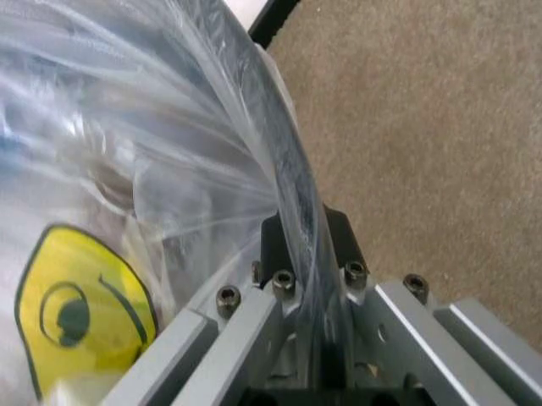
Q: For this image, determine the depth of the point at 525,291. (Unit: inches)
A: 11.5 inches
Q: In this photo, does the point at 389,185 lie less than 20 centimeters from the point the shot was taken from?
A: No
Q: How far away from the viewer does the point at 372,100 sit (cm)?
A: 40.9 centimeters
